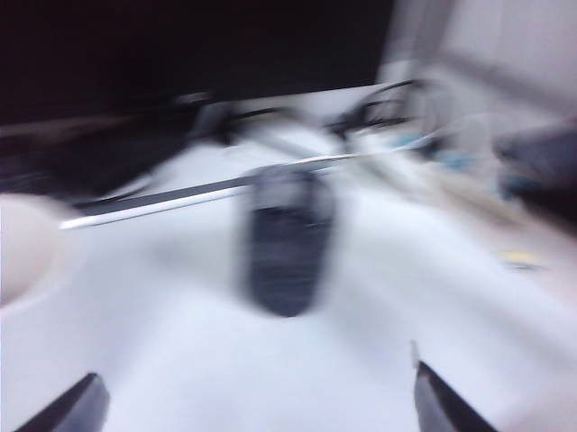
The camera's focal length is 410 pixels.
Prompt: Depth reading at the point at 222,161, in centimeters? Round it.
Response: 50cm

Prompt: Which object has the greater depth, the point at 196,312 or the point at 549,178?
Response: the point at 196,312

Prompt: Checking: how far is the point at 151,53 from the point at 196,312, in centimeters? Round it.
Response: 23cm

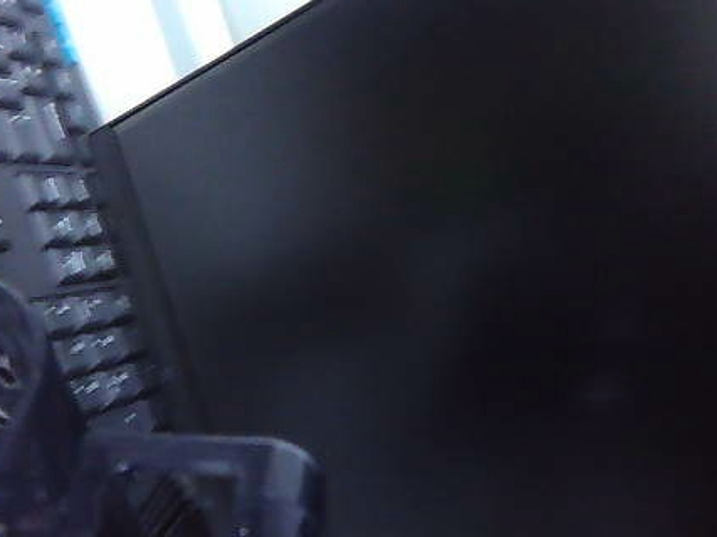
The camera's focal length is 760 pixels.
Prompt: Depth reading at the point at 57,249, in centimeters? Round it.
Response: 37cm

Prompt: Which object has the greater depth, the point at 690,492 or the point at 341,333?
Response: the point at 341,333

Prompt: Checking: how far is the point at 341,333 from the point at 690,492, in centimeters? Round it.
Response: 13cm

